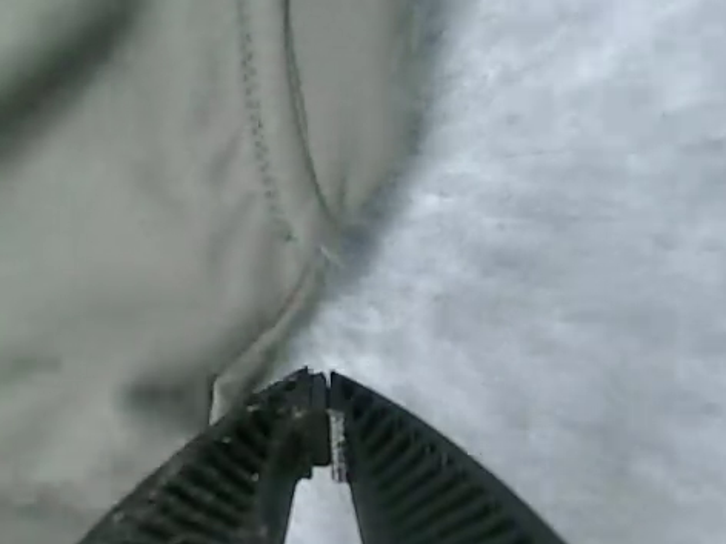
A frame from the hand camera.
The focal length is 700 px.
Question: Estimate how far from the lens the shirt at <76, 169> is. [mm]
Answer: ~130 millimetres

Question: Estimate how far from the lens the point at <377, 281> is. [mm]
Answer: ~146 millimetres

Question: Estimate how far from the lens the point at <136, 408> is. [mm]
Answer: ~138 millimetres

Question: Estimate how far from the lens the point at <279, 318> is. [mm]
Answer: ~139 millimetres

